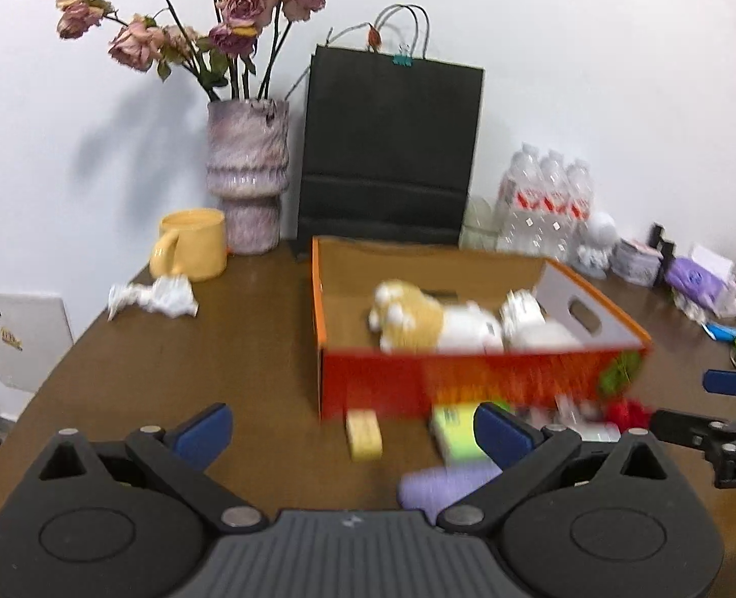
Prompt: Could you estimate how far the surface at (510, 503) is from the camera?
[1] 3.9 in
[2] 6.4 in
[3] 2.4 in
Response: 3

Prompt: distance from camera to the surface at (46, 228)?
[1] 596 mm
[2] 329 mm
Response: 1

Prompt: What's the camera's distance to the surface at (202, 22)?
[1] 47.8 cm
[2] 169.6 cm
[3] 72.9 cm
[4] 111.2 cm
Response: 1

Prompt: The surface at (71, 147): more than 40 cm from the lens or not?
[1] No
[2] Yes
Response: 2

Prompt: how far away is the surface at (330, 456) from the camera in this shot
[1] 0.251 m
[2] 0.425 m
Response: 1

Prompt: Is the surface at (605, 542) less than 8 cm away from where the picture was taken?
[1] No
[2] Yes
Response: 2

